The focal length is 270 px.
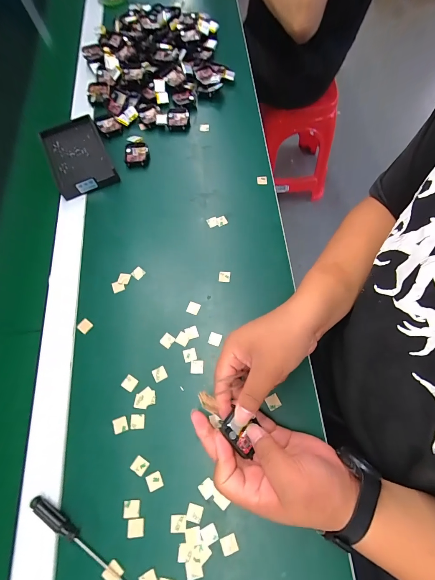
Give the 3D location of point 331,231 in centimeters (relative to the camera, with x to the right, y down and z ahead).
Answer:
(69.3, -34.9, 160.3)

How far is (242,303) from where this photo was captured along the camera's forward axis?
370 millimetres

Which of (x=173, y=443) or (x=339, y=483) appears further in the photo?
(x=173, y=443)

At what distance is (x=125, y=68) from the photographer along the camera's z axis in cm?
52.1

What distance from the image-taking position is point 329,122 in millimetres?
1002

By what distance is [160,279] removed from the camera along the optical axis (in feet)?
1.29

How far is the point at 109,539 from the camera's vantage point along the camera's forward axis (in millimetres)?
284

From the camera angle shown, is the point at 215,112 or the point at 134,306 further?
the point at 215,112

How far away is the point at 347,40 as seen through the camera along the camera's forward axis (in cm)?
80.8

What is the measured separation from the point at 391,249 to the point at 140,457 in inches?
13.81

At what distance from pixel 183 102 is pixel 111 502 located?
0.61 meters

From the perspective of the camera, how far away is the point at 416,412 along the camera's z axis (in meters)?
0.24

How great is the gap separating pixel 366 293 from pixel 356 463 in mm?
172

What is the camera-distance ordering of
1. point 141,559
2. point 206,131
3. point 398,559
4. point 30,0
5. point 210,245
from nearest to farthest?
point 398,559 < point 141,559 < point 210,245 < point 206,131 < point 30,0

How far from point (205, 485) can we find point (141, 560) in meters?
0.09

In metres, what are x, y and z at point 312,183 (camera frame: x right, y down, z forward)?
(0.430, -0.473, 1.205)

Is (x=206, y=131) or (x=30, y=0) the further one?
(x=30, y=0)

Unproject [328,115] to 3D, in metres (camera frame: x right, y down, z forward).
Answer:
(0.399, -0.622, 0.969)

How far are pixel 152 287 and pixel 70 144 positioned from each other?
29.2cm

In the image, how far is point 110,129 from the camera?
495 mm

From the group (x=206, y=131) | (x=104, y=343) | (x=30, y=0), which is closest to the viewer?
(x=104, y=343)

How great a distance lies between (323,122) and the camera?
3.237 ft

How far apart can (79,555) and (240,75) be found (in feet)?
2.42
